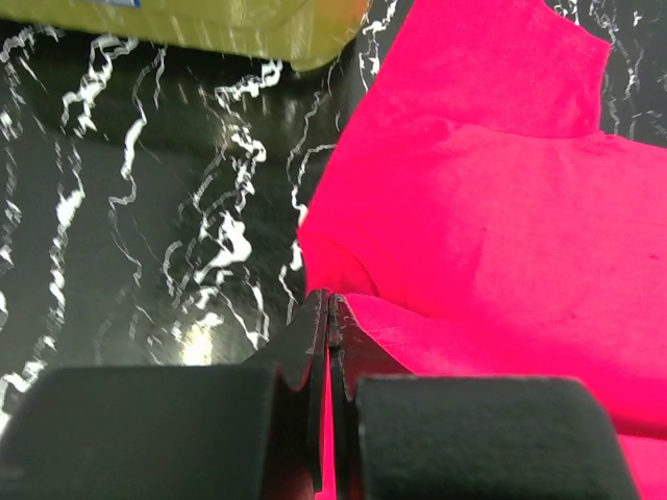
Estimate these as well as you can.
<question>What is the depth value of pixel (297, 168)? Reply in plain English.</question>
<answer>About 13.1in.</answer>
<question>Tell me how far into the scene pixel (129, 156) sits, measured from the camera. Reply in plain English.</question>
<answer>12.4in or so.</answer>
<question>Need the closer of pixel (184, 386) and pixel (273, 114) to the camera. Reply in plain English.</question>
<answer>Should be pixel (184, 386).</answer>
